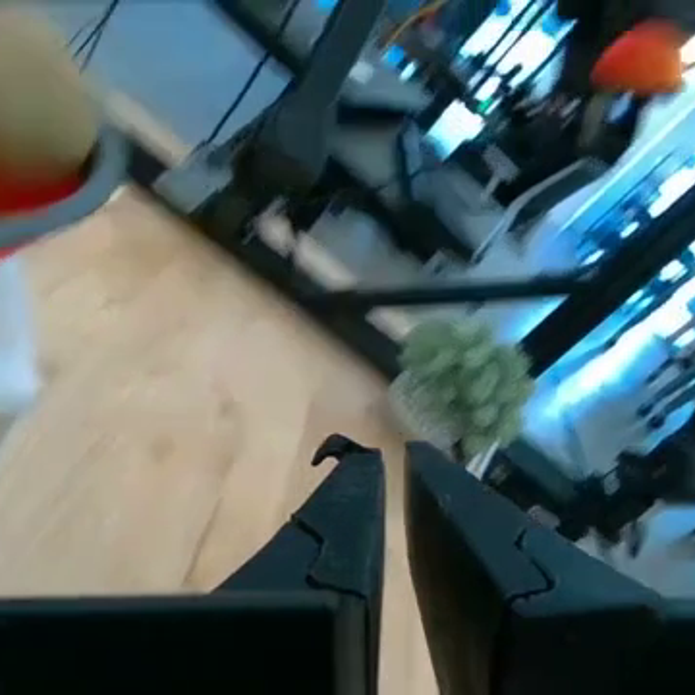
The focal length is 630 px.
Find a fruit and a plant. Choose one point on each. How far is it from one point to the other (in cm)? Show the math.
Fruit: pixel (10, 95), depth ~ 20.0 cm
Plant: pixel (466, 369), depth ~ 59.9 cm
Gap across the image ~ 25.2 cm
Depth gap = 59.9 - 20.0 = 39.9 cm
Distance = sqrt(gap across the image**2 + depth gap**2) = sqrt(25.2**2 + 39.9**2) = 47.2 cm
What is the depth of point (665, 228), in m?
0.611
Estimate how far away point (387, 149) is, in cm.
121.7
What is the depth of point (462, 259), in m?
1.033
